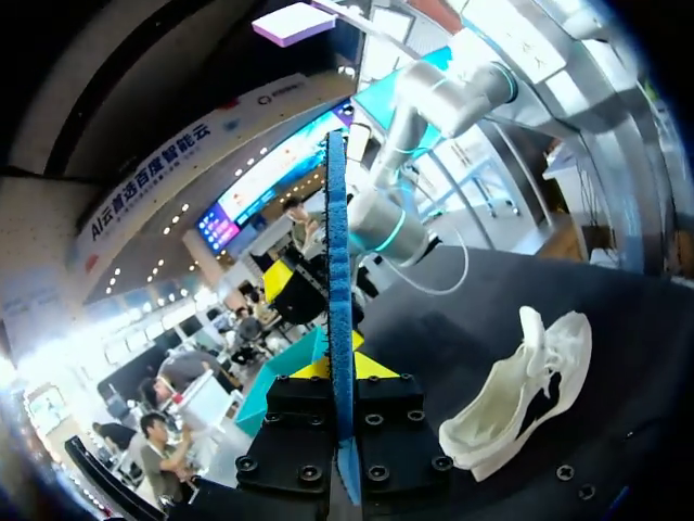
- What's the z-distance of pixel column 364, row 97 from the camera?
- Approximately 1.318 metres.
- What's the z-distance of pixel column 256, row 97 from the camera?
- Approximately 4.656 metres.
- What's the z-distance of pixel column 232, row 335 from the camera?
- Approximately 4.785 metres.
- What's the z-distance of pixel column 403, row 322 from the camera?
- Approximately 0.728 metres.
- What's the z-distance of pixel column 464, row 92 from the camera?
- Approximately 0.316 metres.
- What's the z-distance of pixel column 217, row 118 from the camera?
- Approximately 4.688 metres.
